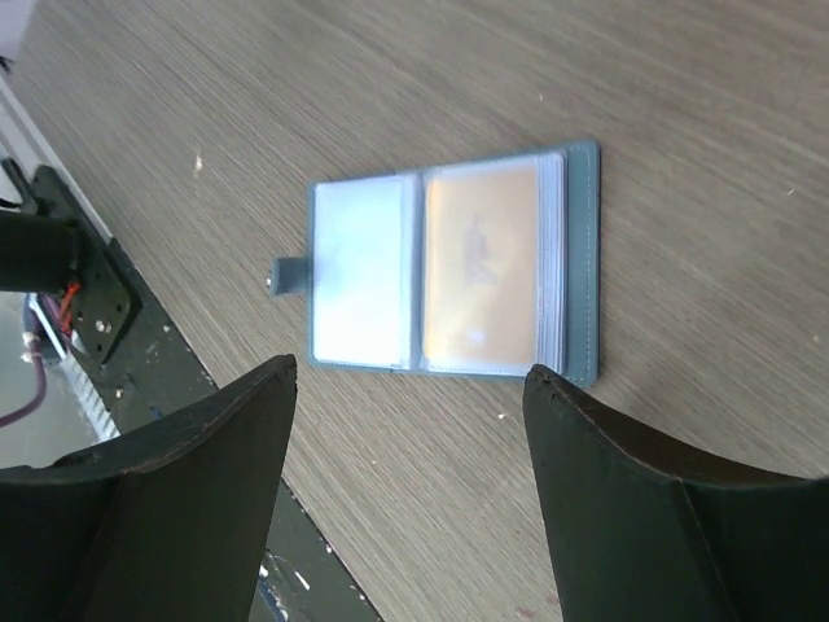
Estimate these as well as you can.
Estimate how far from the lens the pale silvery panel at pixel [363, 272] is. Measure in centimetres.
25.8

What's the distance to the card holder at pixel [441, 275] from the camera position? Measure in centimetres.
24.0

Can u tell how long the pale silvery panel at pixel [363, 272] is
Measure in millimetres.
96

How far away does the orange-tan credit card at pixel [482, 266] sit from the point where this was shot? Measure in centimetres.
22.9

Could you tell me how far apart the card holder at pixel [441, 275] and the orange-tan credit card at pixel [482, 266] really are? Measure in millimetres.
22

